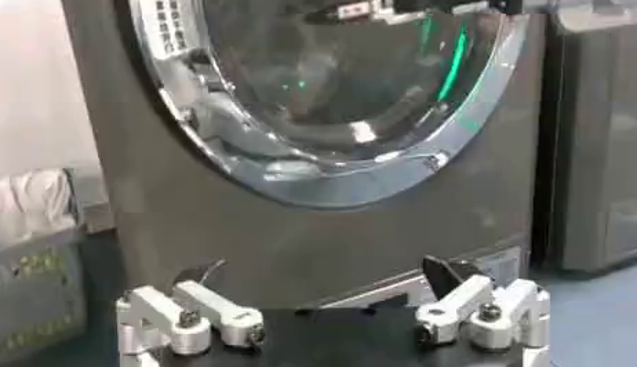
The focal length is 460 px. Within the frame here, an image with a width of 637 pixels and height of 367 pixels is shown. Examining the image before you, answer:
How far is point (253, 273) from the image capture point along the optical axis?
24.55 inches

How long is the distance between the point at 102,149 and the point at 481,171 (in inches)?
21.80

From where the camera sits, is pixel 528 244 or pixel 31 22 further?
pixel 31 22

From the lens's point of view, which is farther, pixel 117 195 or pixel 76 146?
pixel 76 146

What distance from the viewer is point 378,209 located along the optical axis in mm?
665

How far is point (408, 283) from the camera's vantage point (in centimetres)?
71.7

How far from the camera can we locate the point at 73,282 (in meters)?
0.843

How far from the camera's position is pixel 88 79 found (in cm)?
49.4

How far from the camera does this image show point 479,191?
740mm

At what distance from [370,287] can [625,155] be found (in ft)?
1.708

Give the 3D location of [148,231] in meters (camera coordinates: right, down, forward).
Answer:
(-0.213, 0.059, 0.565)

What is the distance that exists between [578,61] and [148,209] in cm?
70.2

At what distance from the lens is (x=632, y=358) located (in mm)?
690

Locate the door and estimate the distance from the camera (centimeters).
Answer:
(321, 111), 59.8 centimeters

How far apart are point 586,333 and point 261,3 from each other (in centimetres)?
70.0

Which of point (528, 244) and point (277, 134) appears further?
point (528, 244)

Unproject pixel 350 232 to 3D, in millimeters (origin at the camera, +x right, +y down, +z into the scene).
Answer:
(46, 69, 657)

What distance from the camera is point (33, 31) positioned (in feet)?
3.871
